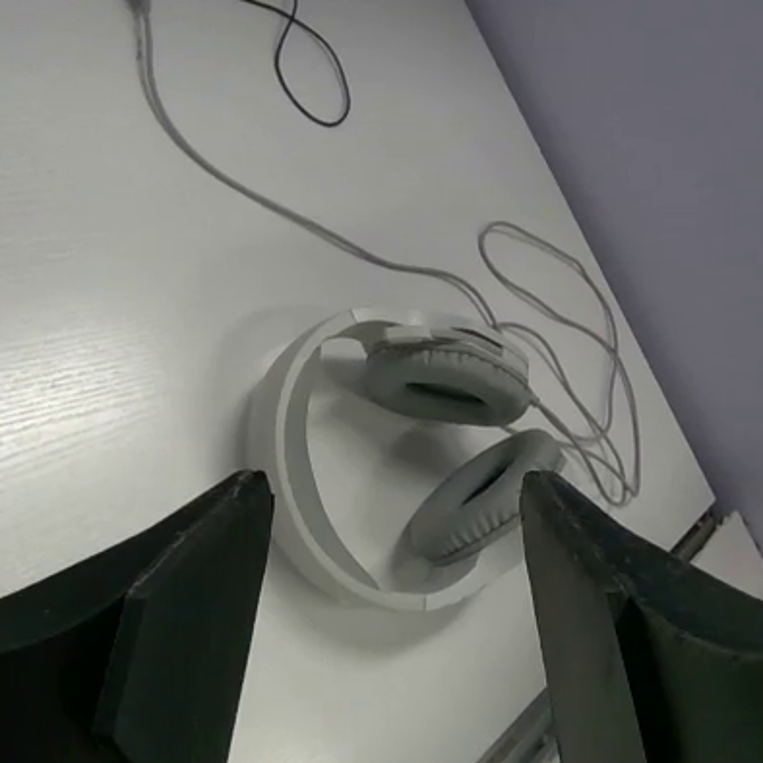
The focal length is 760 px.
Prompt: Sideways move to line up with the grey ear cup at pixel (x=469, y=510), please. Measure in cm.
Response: right: 3.5 cm

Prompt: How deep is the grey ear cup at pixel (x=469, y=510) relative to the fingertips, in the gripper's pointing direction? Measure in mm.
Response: ~151 mm

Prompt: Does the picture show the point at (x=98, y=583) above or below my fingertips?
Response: below

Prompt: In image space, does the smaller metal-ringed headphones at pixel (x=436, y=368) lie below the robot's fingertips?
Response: no

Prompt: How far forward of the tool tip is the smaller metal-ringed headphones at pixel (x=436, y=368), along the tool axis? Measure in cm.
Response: ~22.5 cm

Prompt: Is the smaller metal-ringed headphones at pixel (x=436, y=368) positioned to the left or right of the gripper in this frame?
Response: right

